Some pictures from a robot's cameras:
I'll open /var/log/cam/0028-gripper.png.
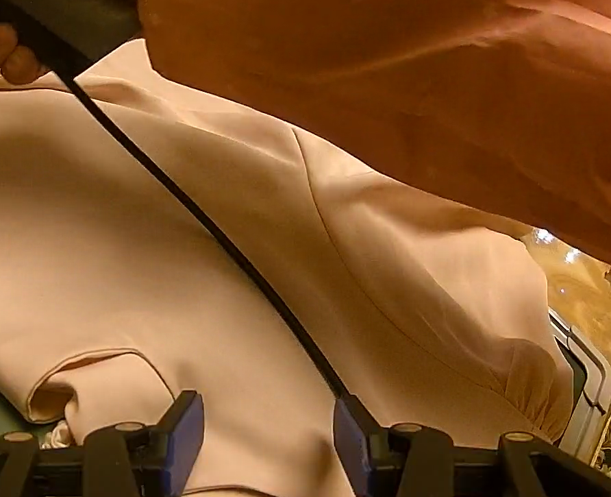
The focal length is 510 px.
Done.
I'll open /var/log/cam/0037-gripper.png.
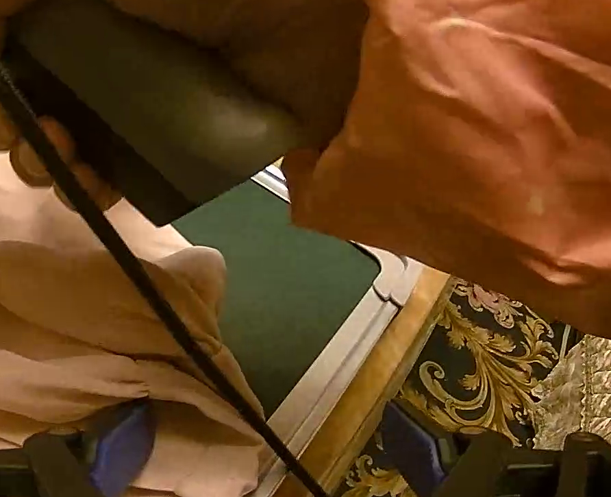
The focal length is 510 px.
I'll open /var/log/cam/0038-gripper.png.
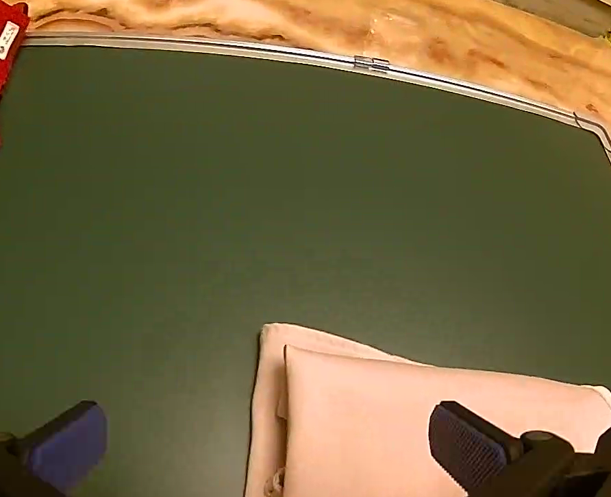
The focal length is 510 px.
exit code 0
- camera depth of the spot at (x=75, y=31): 42.1 centimeters.
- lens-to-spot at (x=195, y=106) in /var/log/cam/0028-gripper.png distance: 30.6 centimeters.
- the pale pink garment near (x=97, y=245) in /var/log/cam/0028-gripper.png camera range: 20.1 centimeters.
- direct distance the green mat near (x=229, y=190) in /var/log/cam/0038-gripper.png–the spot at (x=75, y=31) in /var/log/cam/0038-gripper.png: 25.3 centimeters.
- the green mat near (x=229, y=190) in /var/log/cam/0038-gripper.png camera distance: 33.5 centimeters.
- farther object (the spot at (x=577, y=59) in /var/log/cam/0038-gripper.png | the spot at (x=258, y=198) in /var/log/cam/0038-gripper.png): The spot at (x=577, y=59) in /var/log/cam/0038-gripper.png.
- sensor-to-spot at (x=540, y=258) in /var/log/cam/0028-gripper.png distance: 38.0 centimeters.
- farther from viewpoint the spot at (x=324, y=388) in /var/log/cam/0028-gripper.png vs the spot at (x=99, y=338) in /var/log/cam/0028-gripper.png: The spot at (x=324, y=388) in /var/log/cam/0028-gripper.png.
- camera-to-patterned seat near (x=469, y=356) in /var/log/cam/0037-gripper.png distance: 97.2 centimeters.
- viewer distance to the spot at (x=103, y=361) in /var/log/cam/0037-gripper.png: 15.7 centimeters.
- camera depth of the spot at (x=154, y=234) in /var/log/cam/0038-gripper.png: 30.6 centimeters.
